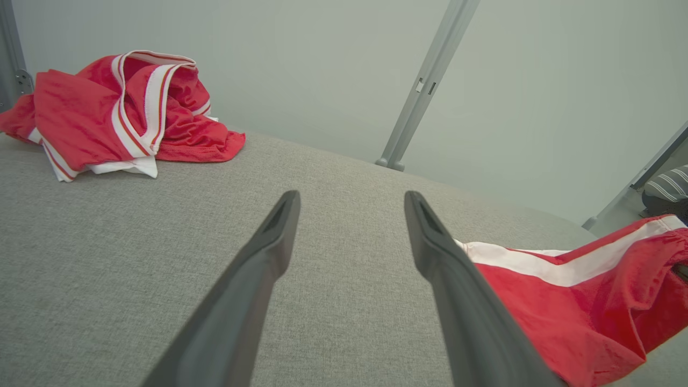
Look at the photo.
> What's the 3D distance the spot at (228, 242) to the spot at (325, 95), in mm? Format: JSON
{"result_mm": 539}
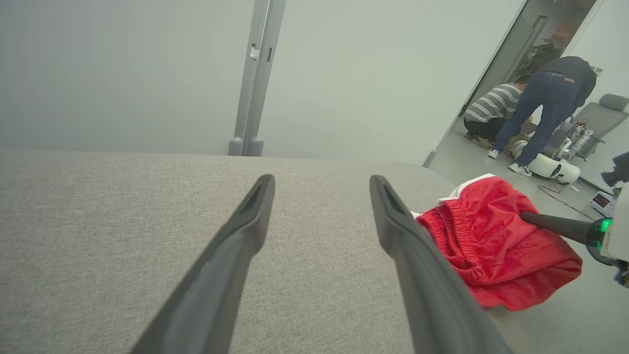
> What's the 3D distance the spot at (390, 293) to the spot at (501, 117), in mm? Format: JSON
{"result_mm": 2973}
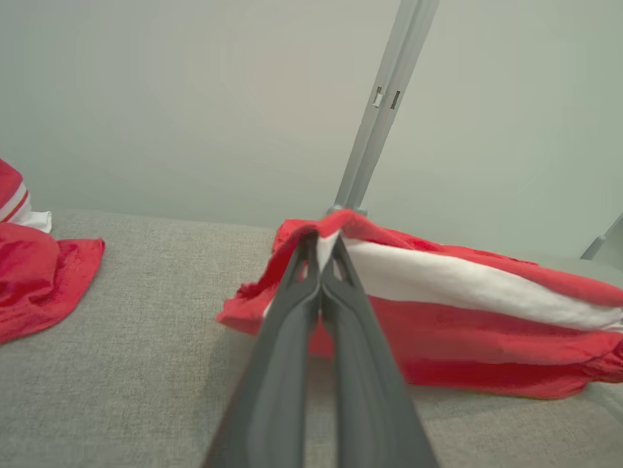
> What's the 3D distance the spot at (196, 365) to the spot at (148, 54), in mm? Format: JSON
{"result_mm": 457}
